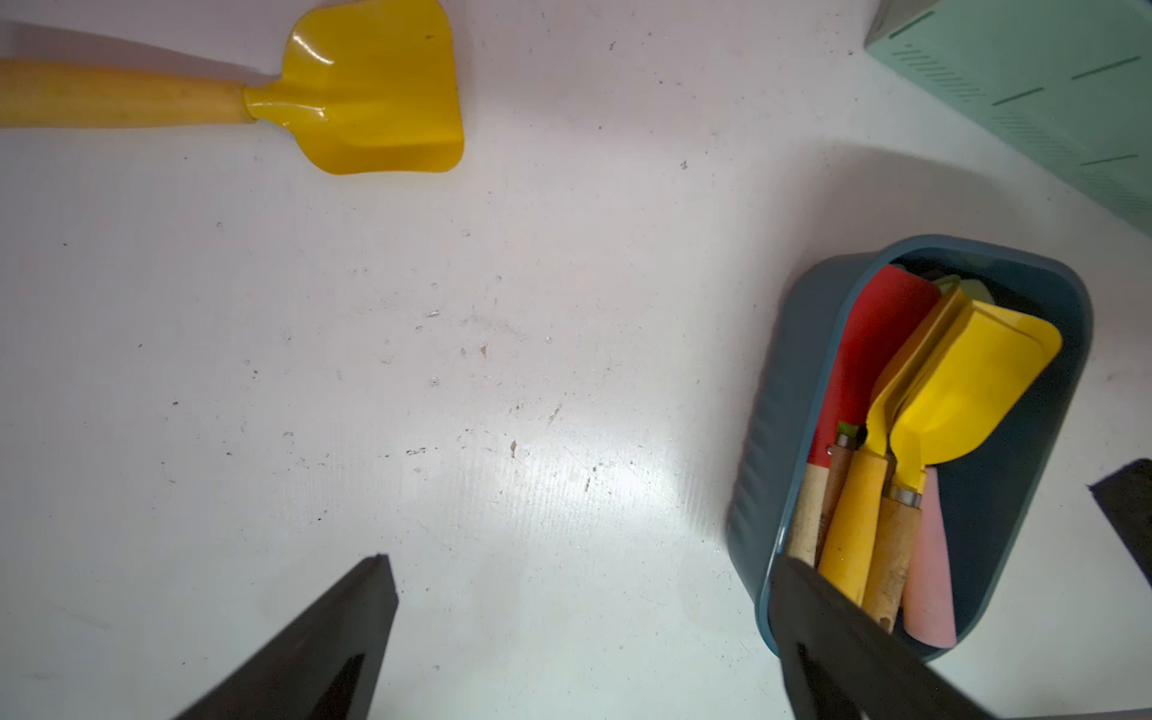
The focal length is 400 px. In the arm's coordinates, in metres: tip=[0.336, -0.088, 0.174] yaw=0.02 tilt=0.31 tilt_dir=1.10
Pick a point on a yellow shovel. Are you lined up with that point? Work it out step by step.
Yellow shovel: at (998, 346)
Spot straight below the gripper: (539, 386)
Error right in the image ≈ 0.251 m
Error up in the image ≈ 0.028 m
Image right, in the arm's axes = (cos(yaw), sin(yaw)) = (cos(0.02), sin(0.02)) = (1.000, 0.020)
Image up, in the arm's axes = (-sin(yaw), cos(yaw)) = (-0.020, 1.000)
Move = error right · image right + error up · image up = 0.251 · (1.000, 0.020) + 0.028 · (-0.020, 1.000) = (0.250, 0.033) m
Goal = tip + move = (0.336, -0.088) + (0.250, 0.033) = (0.586, -0.055) m
Length of the move = √(0.250² + 0.033²) = 0.252 m
Lined up (within 0.02 m)? 0.252 ≥ 0.02, so no
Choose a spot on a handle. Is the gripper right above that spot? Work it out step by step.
Handle: at (186, 96)
Spot straight below the gripper: (539, 386)
Error right in the image ≈ -0.158 m
Error up in the image ≈ 0.141 m
Image right, in the arm's axes = (cos(yaw), sin(yaw)) = (cos(0.02), sin(0.02)) = (1.000, 0.020)
Image up, in the arm's axes = (-sin(yaw), cos(yaw)) = (-0.020, 1.000)
Move = error right · image right + error up · image up = -0.158 · (1.000, 0.020) + 0.141 · (-0.020, 1.000) = (-0.161, 0.138) m
Goal = tip + move = (0.336, -0.088) + (-0.161, 0.138) = (0.175, 0.050) m
Length of the move = √((-0.161)² + 0.138²) = 0.212 m
Lined up (within 0.02 m)? 0.212 ≥ 0.02, so no
